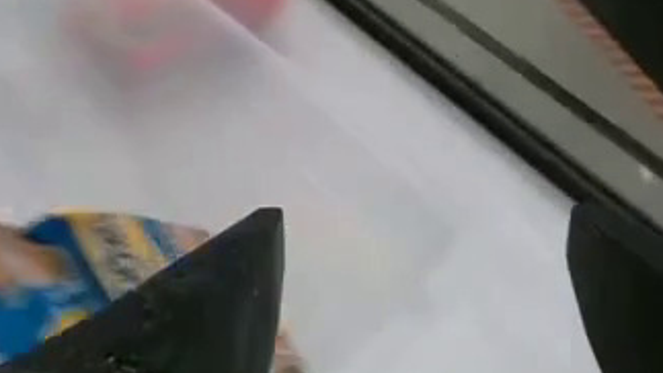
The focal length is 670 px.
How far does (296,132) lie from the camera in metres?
0.495

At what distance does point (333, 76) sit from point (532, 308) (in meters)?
0.238

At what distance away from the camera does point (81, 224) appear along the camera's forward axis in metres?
0.319

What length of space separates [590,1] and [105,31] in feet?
6.760

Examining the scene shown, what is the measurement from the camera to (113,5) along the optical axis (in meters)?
0.547

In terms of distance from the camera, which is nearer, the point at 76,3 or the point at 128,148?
the point at 128,148

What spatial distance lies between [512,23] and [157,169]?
1.824 m

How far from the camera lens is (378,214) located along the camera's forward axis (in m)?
0.456

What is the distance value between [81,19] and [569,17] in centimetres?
192.3

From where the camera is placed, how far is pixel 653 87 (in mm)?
1963

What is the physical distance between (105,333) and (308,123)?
43.9 centimetres

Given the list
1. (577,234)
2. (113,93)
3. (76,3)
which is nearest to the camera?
(577,234)

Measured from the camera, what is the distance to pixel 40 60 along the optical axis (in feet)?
1.640

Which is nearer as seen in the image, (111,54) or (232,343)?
(232,343)

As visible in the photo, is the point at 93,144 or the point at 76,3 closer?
the point at 93,144

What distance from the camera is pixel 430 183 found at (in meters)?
0.480

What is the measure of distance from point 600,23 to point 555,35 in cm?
20.8

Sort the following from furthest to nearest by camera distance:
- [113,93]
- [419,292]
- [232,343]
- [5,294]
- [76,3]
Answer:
[76,3], [113,93], [419,292], [5,294], [232,343]

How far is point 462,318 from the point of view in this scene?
41.4cm

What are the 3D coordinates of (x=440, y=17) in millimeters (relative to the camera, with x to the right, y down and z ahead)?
(341, -529, 2017)

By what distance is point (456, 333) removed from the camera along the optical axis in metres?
0.406

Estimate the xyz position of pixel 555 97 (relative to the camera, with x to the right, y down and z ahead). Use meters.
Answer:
(0.646, -0.258, 1.868)

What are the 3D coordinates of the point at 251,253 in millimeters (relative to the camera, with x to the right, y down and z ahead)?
(-10, 8, 88)
